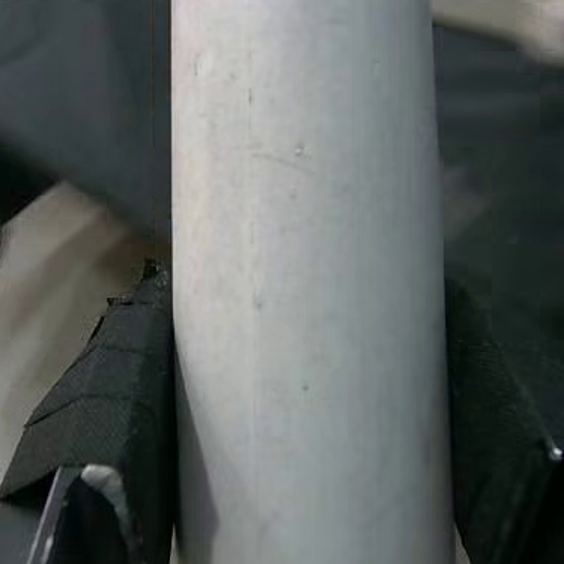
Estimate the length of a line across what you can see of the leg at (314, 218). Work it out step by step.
Physical span ≈ 3.5 cm
Edge pixels: (172, 224), (440, 214)
Apparent span = sqrt((440 - 172)^2 + (224 - 214)^2) = 268 px
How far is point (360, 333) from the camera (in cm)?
7.2
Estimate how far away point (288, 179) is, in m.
0.074
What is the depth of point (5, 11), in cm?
51.5
